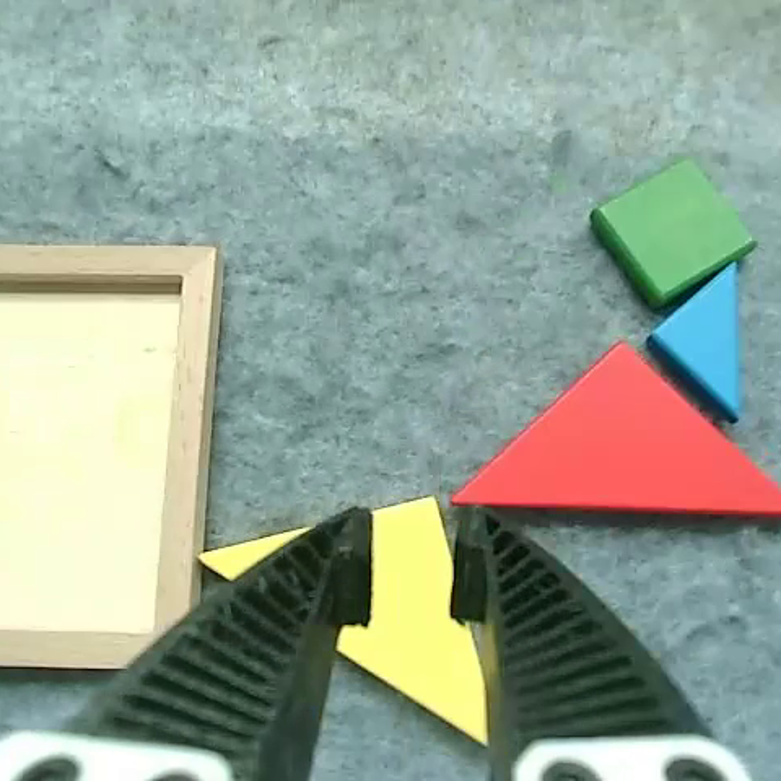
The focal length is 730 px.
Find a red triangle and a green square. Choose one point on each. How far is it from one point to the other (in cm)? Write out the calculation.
Red triangle: at (619, 443), depth ≈ 20.0 cm
Green square: at (672, 231), depth ≈ 21.7 cm
Offset in the image plane ≈ 6.4 cm
Depth offset = 21.7 - 20.0 = 1.7 cm
Straight-line distance = sqrt(offset in the image plane^2 + depth offset^2) = sqrt(6.4^2 + 1.7^2) = 6.6 cm
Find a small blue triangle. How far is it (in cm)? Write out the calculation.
Position in the image: (698, 340)
Edge pixels: (648, 344), (737, 341)
Size in pixels = sqrt((737 - 648)^2 + (344 - 341)^2) = 89 px
Physical size ≈ 2.4 cm
Distance from the camera = focal length * physical size / size in pixels = 730 * 2.4 / 89 = 19.7 cm
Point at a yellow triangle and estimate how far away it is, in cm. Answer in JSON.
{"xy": [412, 646], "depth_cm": 19.1}
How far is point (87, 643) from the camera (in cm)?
19.6
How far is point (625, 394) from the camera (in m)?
0.20
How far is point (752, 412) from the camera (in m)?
0.21
